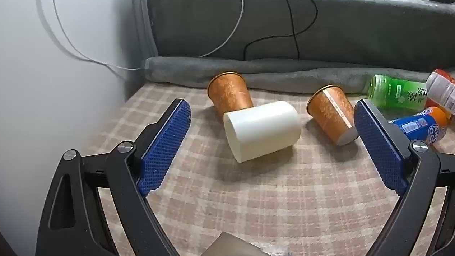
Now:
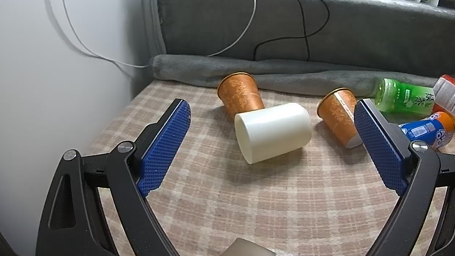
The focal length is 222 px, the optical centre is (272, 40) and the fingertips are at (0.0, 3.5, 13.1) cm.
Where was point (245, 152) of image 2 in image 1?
[235, 150]
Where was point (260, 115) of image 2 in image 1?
[248, 113]
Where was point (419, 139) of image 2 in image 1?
[415, 137]
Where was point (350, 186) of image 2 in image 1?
[341, 184]
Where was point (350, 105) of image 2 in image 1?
[339, 102]
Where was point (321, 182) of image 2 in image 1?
[311, 180]
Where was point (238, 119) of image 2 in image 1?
[227, 118]
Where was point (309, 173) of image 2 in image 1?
[299, 171]
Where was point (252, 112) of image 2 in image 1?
[241, 111]
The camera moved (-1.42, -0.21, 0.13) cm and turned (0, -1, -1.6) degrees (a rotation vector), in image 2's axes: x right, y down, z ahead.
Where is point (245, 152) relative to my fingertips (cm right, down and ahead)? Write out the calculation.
In image 1: (235, 150)
Lens distortion: too large to triangulate
Estimated depth ≈ 27.4 cm
Right of the camera ≈ -3.6 cm
Down from the camera ≈ 15.2 cm
From the fingertips = (right, down, depth) − fingertips = (-3.6, 15.2, 27.4) − (0.0, 3.5, 13.1) = (-3.6, 11.7, 14.3) cm
If I closed now, would that point be between the fingertips? no
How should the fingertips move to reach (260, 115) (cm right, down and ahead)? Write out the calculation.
In image 1: (248, 113)
Lens distortion: too large to triangulate
Estimated depth ≈ 28.0 cm
Right of the camera ≈ -1.6 cm
Down from the camera ≈ 9.8 cm
From the fingertips = (right, down, depth) − fingertips = (-1.6, 9.8, 28.0) − (0.0, 3.5, 13.1) = (-1.6, 6.3, 14.9) cm
If I closed now, would that point be between the fingertips? no
